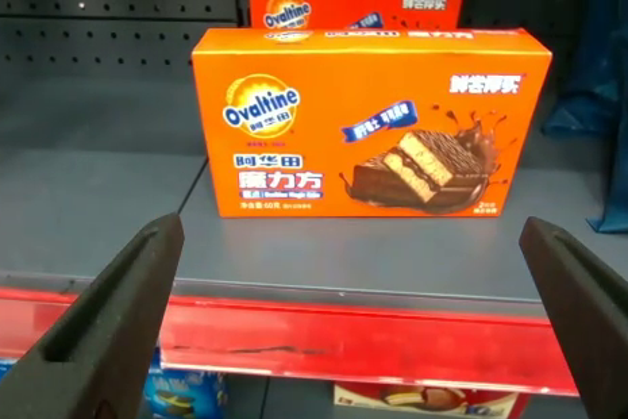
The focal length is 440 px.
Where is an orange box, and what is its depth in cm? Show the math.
Pixel: (366, 122)
Edge pixels: (203, 122), (530, 122)
Span in the image = 530 − 203 = 327 px
True span ≈ 17.8 cm
Distance = focal length × true span / span in the image = 440 × 17.8 / 327 = 24.0 cm
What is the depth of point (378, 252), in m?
0.252
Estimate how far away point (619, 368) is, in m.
0.081
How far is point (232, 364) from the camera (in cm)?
24.2
